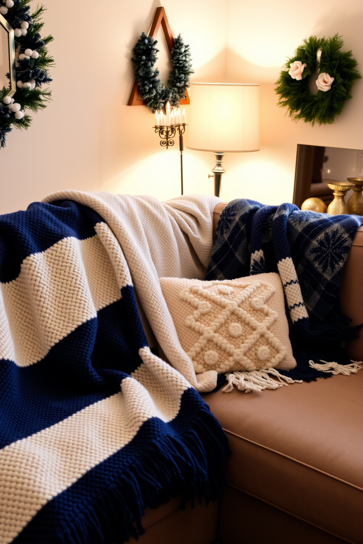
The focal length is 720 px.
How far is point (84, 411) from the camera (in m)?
2.224
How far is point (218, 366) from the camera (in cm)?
245.3
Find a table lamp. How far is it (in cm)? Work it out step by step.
Position in the image: (224, 121)
Opposite edges: (215, 194), (229, 83)
Apparent span = √((229 − 215)² + (194 − 83)²) = 112 px
Physical span ≈ 56.0 cm
Depth = focal length × physical span ÷ apparent span = 720 × 56.0 ÷ 112 = 360.0 cm
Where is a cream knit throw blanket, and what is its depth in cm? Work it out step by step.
Position in the image: (159, 257)
Opposite edges: (138, 197), (206, 391)
Apparent span = √((206 − 138)² + (391 − 197)²) = 206 px
Physical span ≈ 76.3 cm
Depth = focal length × physical span ÷ apparent span = 720 × 76.3 ÷ 206 = 266.7 cm
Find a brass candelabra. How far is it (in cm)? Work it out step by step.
Position in the image: (169, 140)
Opposite edges: (167, 124), (182, 193)
Apparent span = √((182 − 167)² + (193 − 124)²) = 71 px
Physical span ≈ 36.2 cm
Depth = focal length × physical span ÷ apparent span = 720 × 36.2 ÷ 71 = 367.1 cm
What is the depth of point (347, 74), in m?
3.449
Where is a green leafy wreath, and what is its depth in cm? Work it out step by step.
Position in the image: (152, 73)
Opposite edges: (150, 36), (164, 109)
Apparent span = √((164 − 150)² + (109 − 36)²) = 74 px
Physical span ≈ 36.7 cm
Depth = focal length × physical span ÷ apparent span = 720 × 36.7 ÷ 74 = 357.1 cm
